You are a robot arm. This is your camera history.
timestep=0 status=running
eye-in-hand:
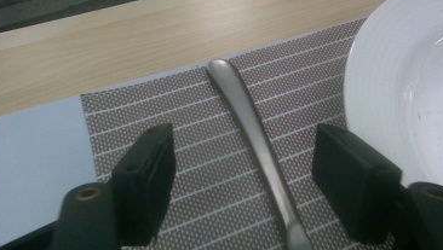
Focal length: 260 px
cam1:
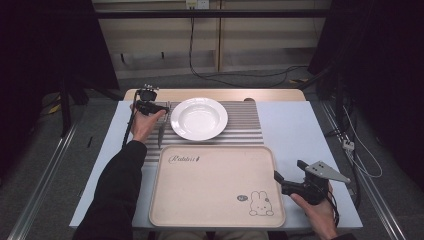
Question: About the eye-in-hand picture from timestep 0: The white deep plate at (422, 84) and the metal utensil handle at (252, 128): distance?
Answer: About 10 centimeters apart.

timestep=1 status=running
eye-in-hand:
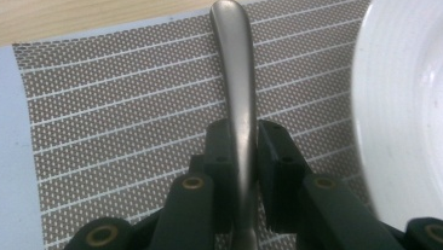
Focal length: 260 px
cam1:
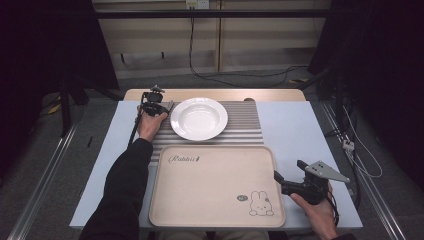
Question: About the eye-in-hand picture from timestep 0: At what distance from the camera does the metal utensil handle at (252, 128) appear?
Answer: Somewhere near 15 centimeters.

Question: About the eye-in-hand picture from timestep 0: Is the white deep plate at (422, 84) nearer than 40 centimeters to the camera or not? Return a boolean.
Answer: true

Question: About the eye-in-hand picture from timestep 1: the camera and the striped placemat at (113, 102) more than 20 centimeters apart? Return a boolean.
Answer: false

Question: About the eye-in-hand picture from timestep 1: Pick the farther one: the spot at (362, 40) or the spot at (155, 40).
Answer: The spot at (155, 40) is the farther one.

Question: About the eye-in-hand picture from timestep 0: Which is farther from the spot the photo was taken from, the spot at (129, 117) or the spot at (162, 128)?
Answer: The spot at (129, 117) sits farther back.

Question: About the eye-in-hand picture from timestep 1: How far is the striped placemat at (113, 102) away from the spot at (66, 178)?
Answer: It comes to 4 centimeters.

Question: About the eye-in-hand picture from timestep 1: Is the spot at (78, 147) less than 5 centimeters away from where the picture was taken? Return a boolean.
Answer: false

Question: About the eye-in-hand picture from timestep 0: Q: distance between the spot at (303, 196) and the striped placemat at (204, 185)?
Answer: It comes to 5 centimeters.

